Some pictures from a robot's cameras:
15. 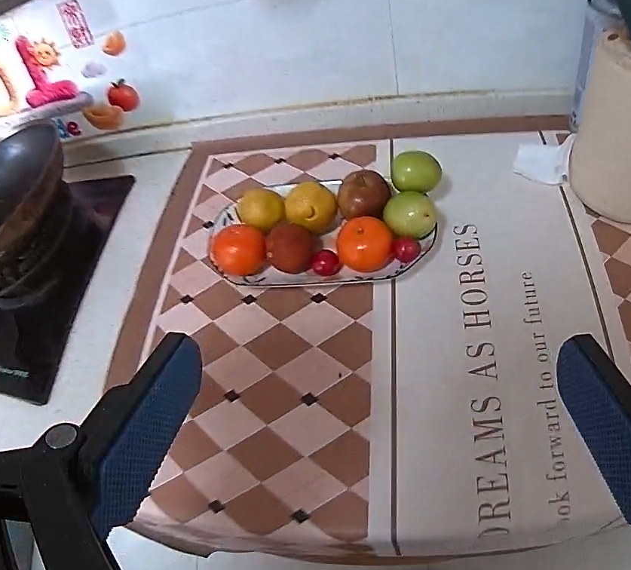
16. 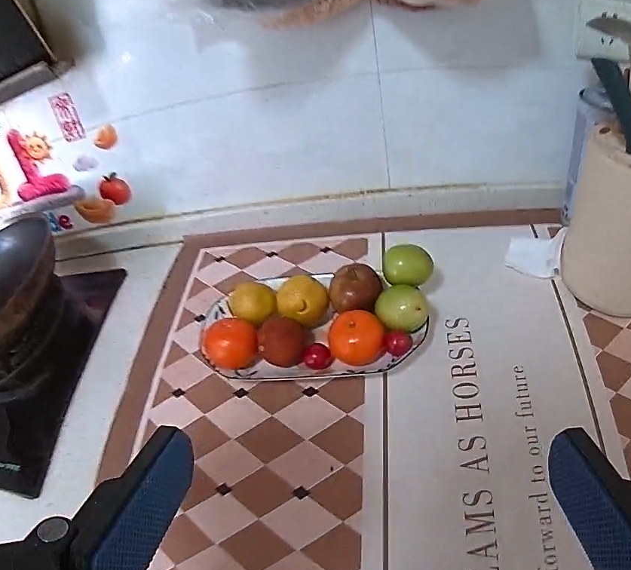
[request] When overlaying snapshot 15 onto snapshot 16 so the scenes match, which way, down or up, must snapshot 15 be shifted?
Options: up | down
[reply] down
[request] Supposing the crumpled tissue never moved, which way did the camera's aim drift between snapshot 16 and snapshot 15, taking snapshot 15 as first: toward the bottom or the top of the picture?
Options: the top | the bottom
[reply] the top
